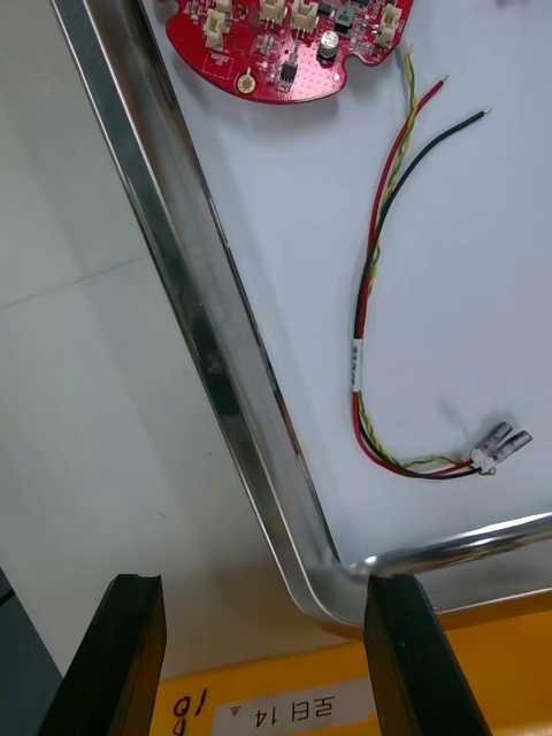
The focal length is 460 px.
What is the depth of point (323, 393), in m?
0.200
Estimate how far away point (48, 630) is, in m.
0.259
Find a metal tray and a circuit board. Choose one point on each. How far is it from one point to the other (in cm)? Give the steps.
Metal tray: pixel (115, 54), depth ~ 14.8 cm
Circuit board: pixel (284, 52), depth ~ 15.3 cm
Offset across the image ~ 5.6 cm
Depth offset = 15.3 - 14.8 = 0.5 cm
Distance = sqrt(offset across the image**2 + depth offset**2) = sqrt(5.6**2 + 0.5**2) = 5.6 cm
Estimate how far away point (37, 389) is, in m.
0.215
